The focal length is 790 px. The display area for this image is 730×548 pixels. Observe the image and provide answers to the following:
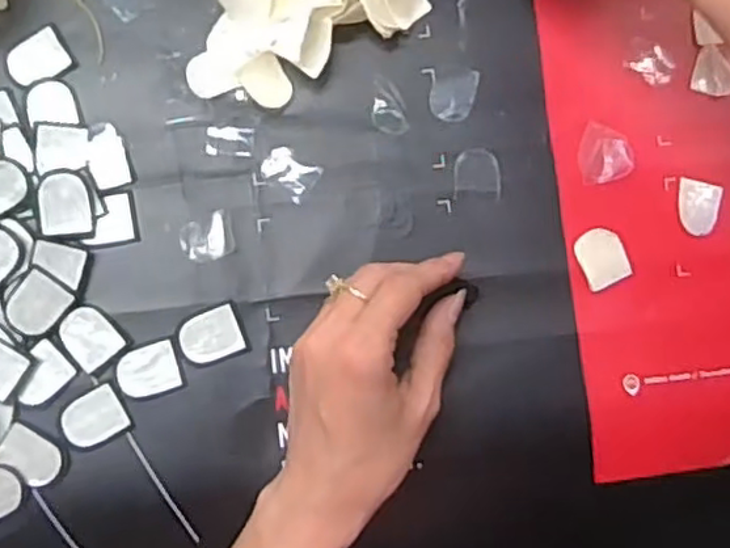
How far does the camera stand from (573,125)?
16.66 inches

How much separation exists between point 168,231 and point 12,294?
3.21 inches

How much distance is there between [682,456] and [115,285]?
0.30 metres

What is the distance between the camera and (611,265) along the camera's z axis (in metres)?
0.41

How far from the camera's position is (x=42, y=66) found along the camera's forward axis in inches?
16.05

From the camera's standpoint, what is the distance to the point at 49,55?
409 millimetres

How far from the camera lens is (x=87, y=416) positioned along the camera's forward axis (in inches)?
15.52

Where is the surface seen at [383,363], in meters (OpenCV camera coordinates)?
(0.008, 0.039, 0.344)

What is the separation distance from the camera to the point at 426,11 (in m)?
0.42

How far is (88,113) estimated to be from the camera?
0.41 meters

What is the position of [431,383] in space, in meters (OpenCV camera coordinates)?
(0.031, 0.051, 0.373)

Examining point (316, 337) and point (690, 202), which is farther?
point (690, 202)

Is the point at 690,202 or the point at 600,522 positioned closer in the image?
the point at 690,202

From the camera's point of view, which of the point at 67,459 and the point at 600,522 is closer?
the point at 67,459

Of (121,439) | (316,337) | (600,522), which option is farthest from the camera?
(600,522)

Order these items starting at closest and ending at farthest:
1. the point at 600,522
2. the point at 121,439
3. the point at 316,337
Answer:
1. the point at 316,337
2. the point at 121,439
3. the point at 600,522

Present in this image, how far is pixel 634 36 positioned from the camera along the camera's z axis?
43.2 centimetres

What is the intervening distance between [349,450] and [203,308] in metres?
0.11

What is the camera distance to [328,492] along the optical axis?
0.36m

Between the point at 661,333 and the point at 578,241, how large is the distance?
0.213 feet

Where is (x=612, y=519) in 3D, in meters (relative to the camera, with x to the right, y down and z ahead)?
(0.150, 0.149, 0.482)

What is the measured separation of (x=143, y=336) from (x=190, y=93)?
5.00 inches

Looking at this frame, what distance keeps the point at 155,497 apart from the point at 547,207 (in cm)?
24.9
